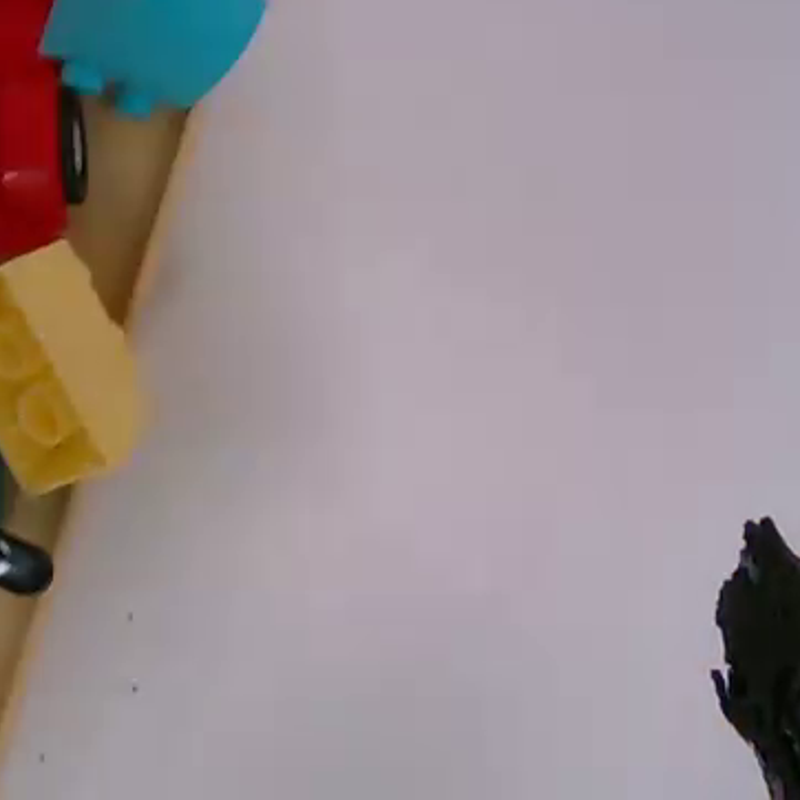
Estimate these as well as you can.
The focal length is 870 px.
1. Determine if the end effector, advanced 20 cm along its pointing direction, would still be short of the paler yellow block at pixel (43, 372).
Nope
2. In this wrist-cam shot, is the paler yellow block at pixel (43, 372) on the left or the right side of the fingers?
left
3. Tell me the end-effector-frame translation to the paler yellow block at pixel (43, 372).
5.5 cm to the left / 2.7 cm down / 8.9 cm forward
